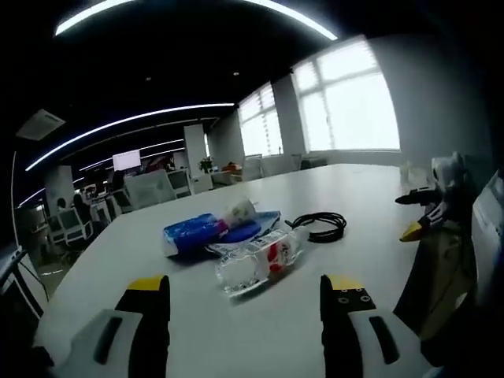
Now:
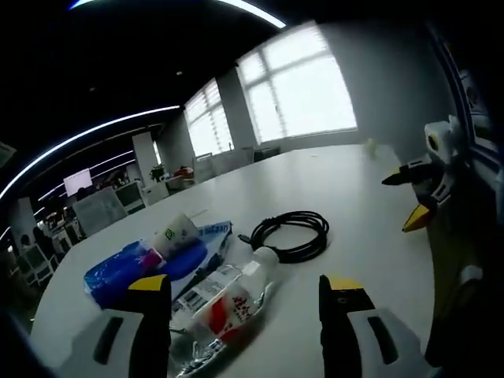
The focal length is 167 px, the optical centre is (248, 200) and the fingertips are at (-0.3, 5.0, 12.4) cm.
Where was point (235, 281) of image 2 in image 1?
[284, 237]
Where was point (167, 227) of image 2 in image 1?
[234, 206]
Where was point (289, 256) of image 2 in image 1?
[315, 238]
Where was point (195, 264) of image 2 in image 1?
[253, 234]
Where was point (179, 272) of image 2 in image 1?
[240, 237]
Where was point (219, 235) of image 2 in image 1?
[270, 219]
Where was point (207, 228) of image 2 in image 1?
[262, 214]
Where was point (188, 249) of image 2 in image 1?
[246, 225]
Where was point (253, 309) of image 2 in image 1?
[289, 257]
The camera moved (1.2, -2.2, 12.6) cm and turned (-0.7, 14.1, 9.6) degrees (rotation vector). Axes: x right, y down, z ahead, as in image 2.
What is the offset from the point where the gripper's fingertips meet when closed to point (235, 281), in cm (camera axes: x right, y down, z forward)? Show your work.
Same point in image 1: (284, 237)
Lens distortion: too large to triangulate
Depth by eye ≈ 13.3 cm
Right of the camera ≈ -1.2 cm
Down from the camera ≈ 7.0 cm
Offset = (right, down, depth) - fingertips = (-1.2, 7.0, 13.3) - (-0.3, 5.0, 12.4) = (-0.9, 2.0, 0.9) cm
Between the fingers? no
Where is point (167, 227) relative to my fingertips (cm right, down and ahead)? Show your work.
Same point in image 1: (234, 206)
Lens distortion: too large to triangulate
Depth by eye ≈ 27.0 cm
Right of the camera ≈ -14.5 cm
Down from the camera ≈ 4.8 cm
Offset = (right, down, depth) - fingertips = (-14.5, 4.8, 27.0) - (-0.3, 5.0, 12.4) = (-14.2, -0.2, 14.6) cm
Between the fingers? no
